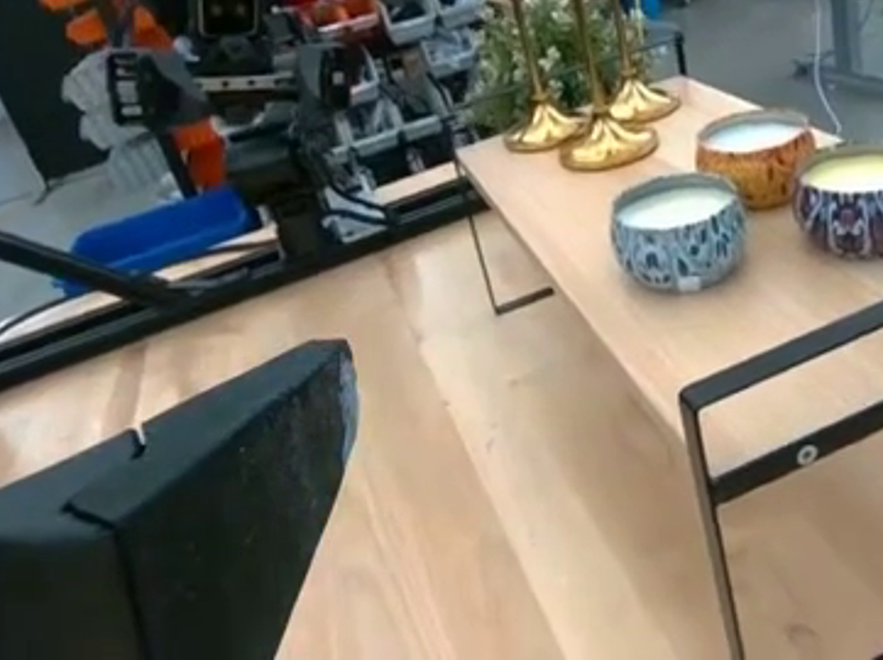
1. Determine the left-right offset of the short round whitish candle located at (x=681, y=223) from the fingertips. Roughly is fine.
For the short round whitish candle located at (x=681, y=223): 4 cm right.
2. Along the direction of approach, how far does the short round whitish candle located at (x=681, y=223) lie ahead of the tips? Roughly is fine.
23 cm more.
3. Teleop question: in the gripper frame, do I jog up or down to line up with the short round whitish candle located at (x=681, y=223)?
For pointing at the short round whitish candle located at (x=681, y=223), the required vertical shift in the tool frame is down.
